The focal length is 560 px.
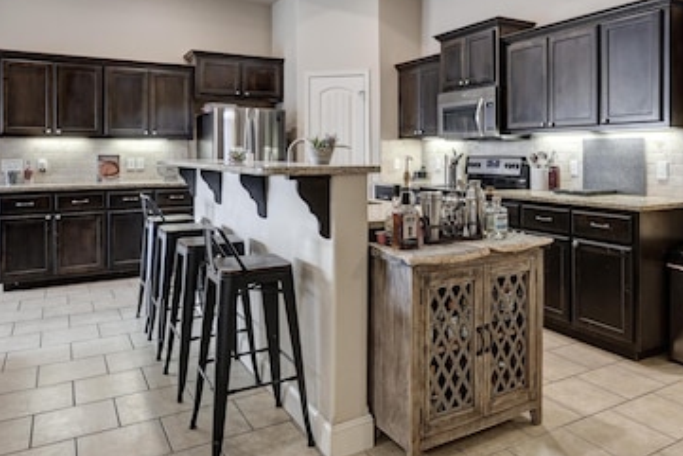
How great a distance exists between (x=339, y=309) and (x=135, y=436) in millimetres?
1140

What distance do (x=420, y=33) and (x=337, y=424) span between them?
15.7ft

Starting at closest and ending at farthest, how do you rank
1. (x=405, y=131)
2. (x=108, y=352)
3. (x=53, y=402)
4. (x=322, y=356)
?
(x=322, y=356)
(x=53, y=402)
(x=108, y=352)
(x=405, y=131)

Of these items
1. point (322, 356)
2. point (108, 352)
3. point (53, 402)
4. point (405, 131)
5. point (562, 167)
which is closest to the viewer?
point (322, 356)

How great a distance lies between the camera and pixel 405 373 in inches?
93.3

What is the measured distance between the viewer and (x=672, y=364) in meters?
3.47

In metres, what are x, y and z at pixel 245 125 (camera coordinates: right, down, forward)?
(-1.02, -1.11, 5.98)

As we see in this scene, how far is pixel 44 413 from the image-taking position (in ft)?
9.92

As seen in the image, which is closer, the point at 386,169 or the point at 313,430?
the point at 313,430

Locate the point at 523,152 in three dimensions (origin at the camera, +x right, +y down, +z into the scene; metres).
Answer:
(1.65, -0.70, 4.98)

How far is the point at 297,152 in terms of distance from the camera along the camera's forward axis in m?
6.58

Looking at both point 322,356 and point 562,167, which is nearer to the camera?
point 322,356

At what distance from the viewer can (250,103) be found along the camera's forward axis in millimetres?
6532

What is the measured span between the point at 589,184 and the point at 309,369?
9.41 ft

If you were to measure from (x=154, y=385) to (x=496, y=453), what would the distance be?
189 cm

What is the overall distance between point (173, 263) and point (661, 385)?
117 inches

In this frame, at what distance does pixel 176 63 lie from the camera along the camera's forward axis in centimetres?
634

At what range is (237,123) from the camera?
5935 millimetres

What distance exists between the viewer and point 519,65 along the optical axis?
450 cm

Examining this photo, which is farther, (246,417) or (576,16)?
(576,16)

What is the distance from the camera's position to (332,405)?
2.54m

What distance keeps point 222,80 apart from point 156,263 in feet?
9.64

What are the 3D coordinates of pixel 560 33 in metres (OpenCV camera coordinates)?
(1.68, -1.50, 4.09)
